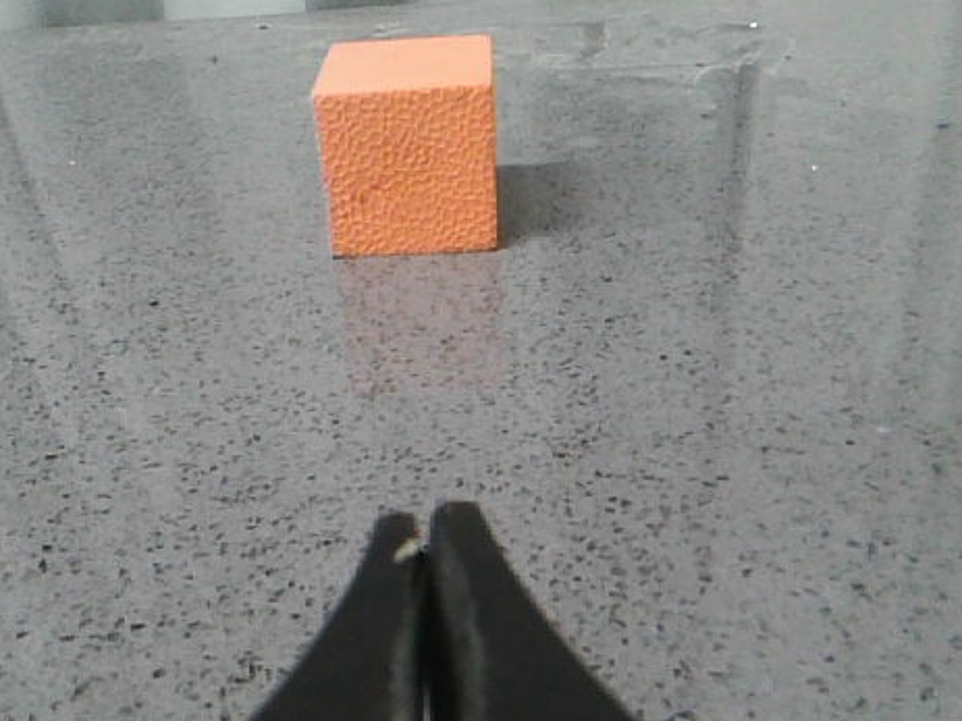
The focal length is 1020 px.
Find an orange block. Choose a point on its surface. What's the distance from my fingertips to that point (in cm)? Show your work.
Where the fingertips would meet: at (449, 587), depth ≈ 11.7 cm
Orange block: at (406, 144), depth ≈ 33.8 cm
Ahead = object depth − fingertip depth = 33.8 − 11.7 = 22.1 cm
Right of the fingertips ≈ -0.9 cm
Down from the fingertips ≈ -8.5 cm
Distance = √(ahead² + right² + down²) = √(22.1² + (-0.9)² + (-8.5)²) = 23.7 cm
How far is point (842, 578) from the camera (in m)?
0.211
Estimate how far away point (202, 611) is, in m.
0.213
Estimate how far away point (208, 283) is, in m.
0.346
